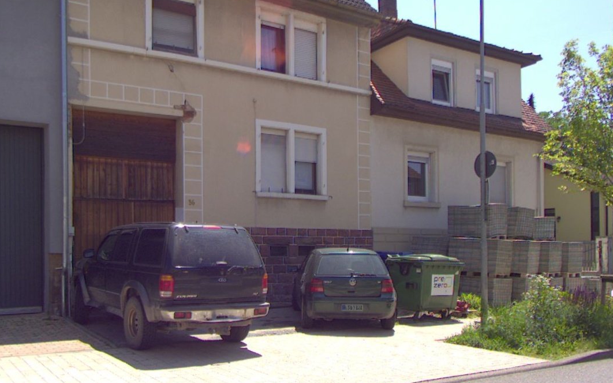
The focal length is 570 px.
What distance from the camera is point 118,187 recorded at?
1208cm

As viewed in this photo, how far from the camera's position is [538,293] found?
388 inches

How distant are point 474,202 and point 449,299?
3.71m

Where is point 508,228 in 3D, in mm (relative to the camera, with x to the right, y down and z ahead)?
(5239, 969, 15923)

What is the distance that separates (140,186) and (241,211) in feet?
8.08

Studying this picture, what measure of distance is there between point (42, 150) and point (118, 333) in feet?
13.7

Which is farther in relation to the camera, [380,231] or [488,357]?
[380,231]

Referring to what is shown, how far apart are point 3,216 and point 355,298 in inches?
272

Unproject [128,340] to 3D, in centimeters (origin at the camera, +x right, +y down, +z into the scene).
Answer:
(-247, 198, 754)

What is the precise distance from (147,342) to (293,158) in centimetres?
794

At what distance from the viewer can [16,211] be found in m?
10.6

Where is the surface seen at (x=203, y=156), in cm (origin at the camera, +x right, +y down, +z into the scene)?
(-236, -77, 1290)

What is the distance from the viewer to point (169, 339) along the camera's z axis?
26.9 feet

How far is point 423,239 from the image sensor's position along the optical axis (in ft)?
51.1

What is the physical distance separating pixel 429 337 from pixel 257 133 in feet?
22.2

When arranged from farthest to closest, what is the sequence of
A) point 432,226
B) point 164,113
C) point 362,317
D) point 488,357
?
point 432,226, point 164,113, point 362,317, point 488,357

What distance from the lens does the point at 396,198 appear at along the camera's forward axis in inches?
658

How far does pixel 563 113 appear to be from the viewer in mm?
11848

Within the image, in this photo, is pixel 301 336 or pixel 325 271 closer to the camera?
pixel 301 336

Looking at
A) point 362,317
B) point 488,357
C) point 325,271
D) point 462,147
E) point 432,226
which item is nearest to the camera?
point 488,357

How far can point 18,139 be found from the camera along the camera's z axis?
1082 cm

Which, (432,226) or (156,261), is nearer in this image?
(156,261)

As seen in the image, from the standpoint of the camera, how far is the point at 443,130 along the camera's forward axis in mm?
18097
